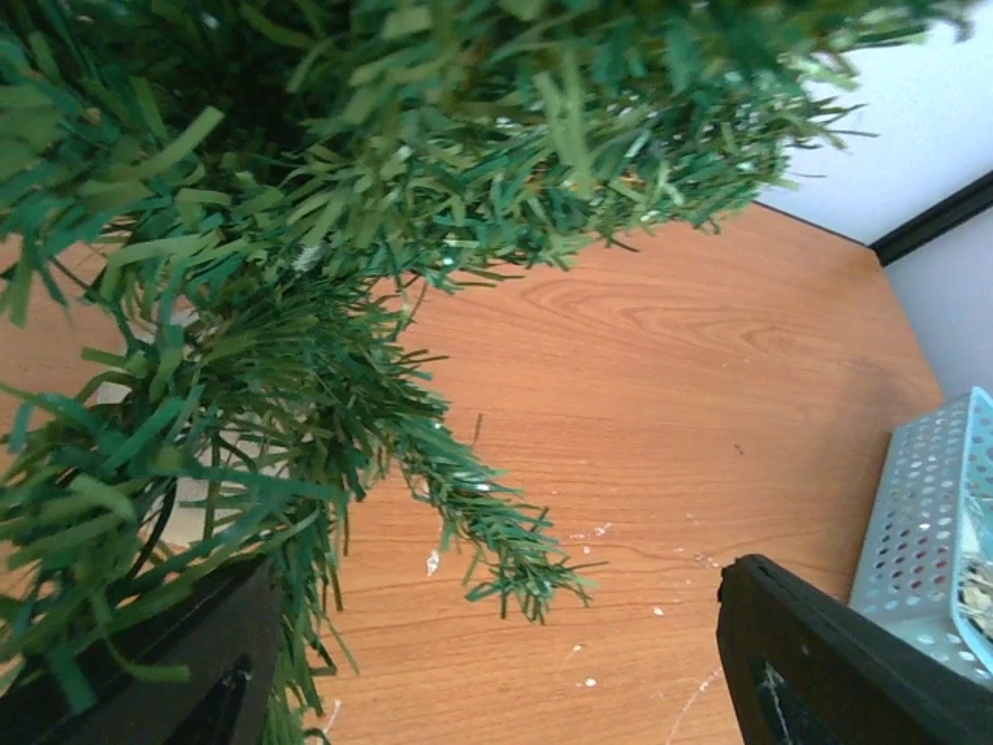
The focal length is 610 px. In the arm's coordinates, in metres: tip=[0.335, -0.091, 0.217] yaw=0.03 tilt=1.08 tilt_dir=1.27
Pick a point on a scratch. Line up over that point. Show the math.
Scratch: pixel (680, 720)
Where the gripper would land: (247, 687)
Error right in the picture ≈ 0.238 m
Error up in the picture ≈ -0.007 m
Picture right, in the arm's axes = (cos(yaw), sin(yaw)) = (cos(0.03), sin(0.03)) = (1.000, 0.030)
Picture up, in the arm's axes = (-sin(yaw), cos(yaw)) = (-0.030, 1.000)
Move = error right × picture right + error up × picture up = 0.238 × (1.000, 0.030) + (-0.007) × (-0.030, 1.000) = (0.238, 0.000) m
New position = tip + move = (0.335, -0.091) + (0.238, 0.000) = (0.573, -0.091) m
Length of the move = √(0.238² + 0.000²) = 0.238 m
Lined up already (within 0.02 m)? 0.238 ≥ 0.02, so no
